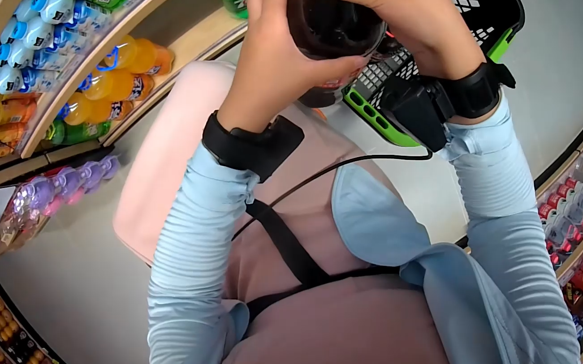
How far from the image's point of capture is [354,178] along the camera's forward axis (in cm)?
38.5

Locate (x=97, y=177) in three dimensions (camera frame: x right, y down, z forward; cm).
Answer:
(-67.5, -2.0, 78.6)

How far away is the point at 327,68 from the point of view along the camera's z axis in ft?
0.679

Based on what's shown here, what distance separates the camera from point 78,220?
113.4 centimetres

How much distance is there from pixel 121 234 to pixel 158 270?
365 mm

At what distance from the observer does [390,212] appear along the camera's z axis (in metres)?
0.381

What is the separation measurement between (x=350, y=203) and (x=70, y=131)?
87.7 centimetres

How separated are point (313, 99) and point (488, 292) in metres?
0.462

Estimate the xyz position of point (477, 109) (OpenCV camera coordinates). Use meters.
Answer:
(0.135, -0.053, 0.161)

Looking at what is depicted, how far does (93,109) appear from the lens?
2.027 feet

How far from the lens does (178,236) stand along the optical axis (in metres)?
0.254

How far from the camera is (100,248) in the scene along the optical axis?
1.252m

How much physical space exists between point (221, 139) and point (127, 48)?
21.60 inches

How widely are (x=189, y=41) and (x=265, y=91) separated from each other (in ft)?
2.532

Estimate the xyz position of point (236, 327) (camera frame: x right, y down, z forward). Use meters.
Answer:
(-0.075, 0.203, 0.341)

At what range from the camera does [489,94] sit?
15.2cm

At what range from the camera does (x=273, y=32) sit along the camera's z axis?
0.190 m

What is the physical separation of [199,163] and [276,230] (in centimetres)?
19.4
